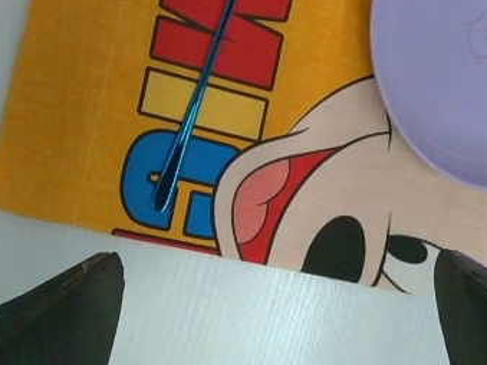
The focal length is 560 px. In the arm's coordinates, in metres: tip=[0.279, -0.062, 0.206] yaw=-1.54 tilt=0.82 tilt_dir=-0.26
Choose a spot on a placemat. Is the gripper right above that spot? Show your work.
Placemat: pixel (302, 181)
Going straight down, the gripper lands at: (185, 197)
Offset right in the image ≈ 0.072 m
Offset up in the image ≈ 0.007 m
Image right, in the arm's axes = (cos(yaw), sin(yaw)) = (cos(-1.54), sin(-1.54)) = (0.031, -1.000)
Image up, in the arm's axes = (-sin(yaw), cos(yaw)) = (1.000, 0.031)
Move = offset right · image right + offset up · image up = 0.072 · (0.031, -1.000) + 0.007 · (1.000, 0.031) = (0.009, -0.072) m
Goal = tip + move = (0.279, -0.062) + (0.009, -0.072) = (0.288, -0.134) m
Length of the move = √(0.009² + (-0.072)²) = 0.073 m
Lined up (within 0.02 m)? 0.073 ≥ 0.02, so no
